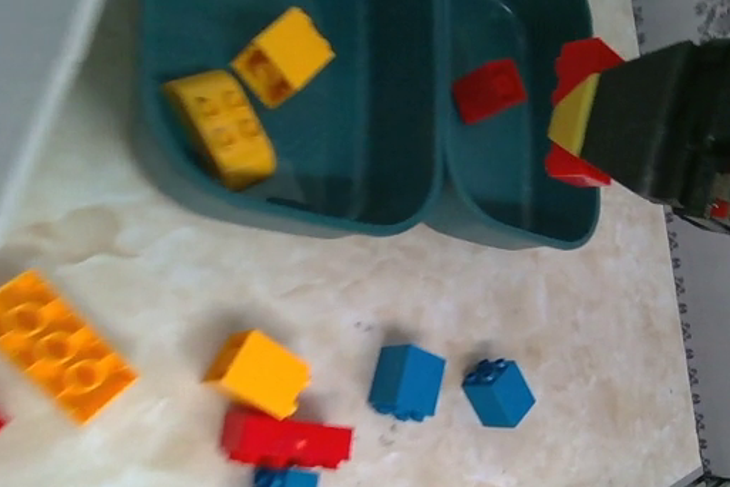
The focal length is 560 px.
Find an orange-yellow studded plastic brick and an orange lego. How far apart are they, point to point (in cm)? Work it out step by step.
Orange-yellow studded plastic brick: pixel (36, 329), depth ~ 23.1 cm
Orange lego: pixel (254, 369), depth ~ 28.1 cm
Gap in the image plane ~ 7.8 cm
Depth gap = 28.1 - 23.1 = 5.0 cm
Straight-line distance = sqrt(gap in the image plane**2 + depth gap**2) = sqrt(7.8**2 + 5.0**2) = 9.3 cm
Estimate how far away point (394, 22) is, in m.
0.365
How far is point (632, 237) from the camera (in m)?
0.597
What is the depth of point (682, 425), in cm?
62.8
